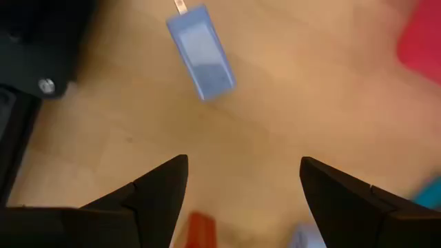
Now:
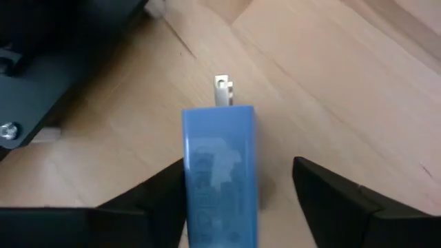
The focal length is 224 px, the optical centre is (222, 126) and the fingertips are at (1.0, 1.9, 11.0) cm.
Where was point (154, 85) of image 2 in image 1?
[139, 22]
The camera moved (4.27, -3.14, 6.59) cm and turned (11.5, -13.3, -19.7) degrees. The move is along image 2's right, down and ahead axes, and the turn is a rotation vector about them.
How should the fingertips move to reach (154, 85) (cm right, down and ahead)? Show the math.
In image 1: (139, 22)
Lens distortion: small
Corrected for the turn = (139, 22) rotated by (-11.5, 13.3, 19.7) degrees = (225, 64)
Shift in x = 225 - 154 = 71 px
Pixels from centre = 225 - 222 = 3 px
Depth = (focal length * move right - pixels from centre * move ahead) / shift = (224 * 4.27 - 3 * 6.59) / 71 = (956.48 - 19.77) / 71 = 936.71 / 71 = 13.2 cm
Right of the camera = (x - centre x) * depth / focal length = (154 - 222) * 13.2 / 224 = -4.0 cm
Down from the camera = (y - centre y) * depth / focal length = (85 - 126) * 13.2 / 224 = -2.4 cm
From the fingertips = (right, down, depth) - fingertips = (-4.0, -2.4, 13.2) - (1.0, 1.9, 11.0) = (-5.0, -4.3, 2.2) cm
Between the fingers? no
